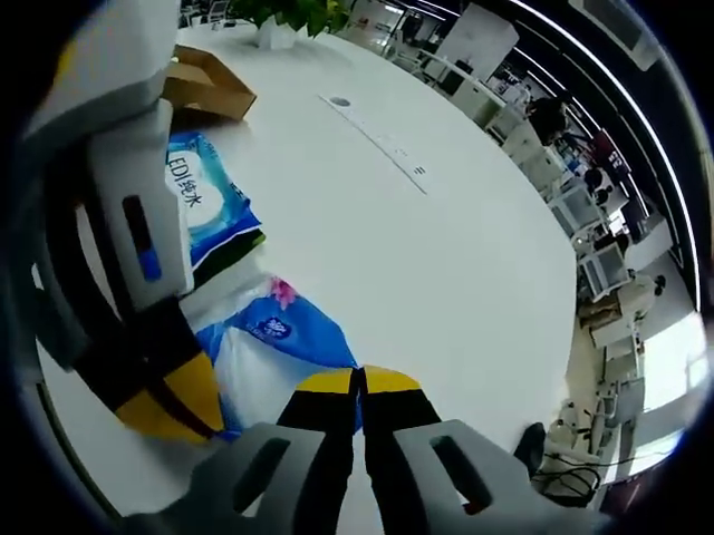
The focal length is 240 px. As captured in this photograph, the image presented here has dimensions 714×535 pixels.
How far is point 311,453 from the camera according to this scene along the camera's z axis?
46 mm

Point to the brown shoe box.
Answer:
(201,84)

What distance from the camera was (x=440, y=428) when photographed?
0.179 feet

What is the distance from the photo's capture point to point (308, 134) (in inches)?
11.63

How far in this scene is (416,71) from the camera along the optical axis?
212.0cm

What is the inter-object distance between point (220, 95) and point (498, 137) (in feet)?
9.794

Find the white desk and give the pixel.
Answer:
(446,245)

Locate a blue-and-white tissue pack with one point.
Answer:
(273, 346)

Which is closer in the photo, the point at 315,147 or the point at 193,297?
the point at 193,297

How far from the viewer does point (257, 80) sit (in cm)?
33.6

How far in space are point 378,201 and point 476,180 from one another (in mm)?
279

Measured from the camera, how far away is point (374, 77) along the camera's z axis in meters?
0.532

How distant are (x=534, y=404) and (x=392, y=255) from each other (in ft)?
1.060

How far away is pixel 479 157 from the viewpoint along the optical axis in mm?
494

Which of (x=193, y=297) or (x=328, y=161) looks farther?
(x=328, y=161)

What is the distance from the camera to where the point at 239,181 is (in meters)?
0.222

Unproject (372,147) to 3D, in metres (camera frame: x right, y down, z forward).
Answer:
(0.021, -0.178, 0.330)

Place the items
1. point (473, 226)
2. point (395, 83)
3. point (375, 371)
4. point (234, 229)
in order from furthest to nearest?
point (395, 83) → point (473, 226) → point (234, 229) → point (375, 371)

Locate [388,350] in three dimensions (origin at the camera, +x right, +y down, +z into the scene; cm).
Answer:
(2.7, 7.8, 20.1)

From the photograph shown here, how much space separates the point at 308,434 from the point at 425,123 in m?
0.585
